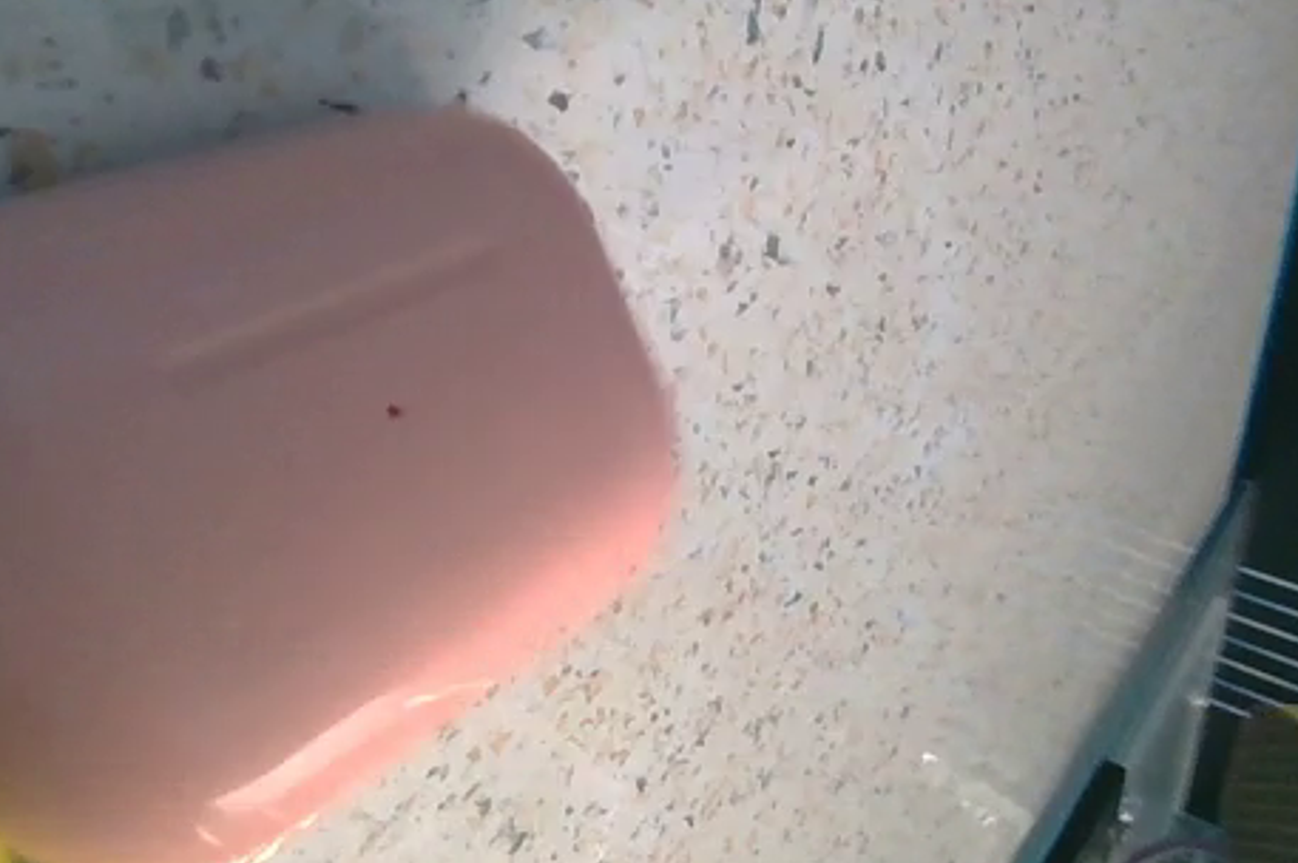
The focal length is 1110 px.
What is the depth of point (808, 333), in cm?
17.0
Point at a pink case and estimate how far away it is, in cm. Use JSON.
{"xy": [214, 498], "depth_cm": 6.7}
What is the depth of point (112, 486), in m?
0.064
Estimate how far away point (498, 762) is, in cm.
13.7
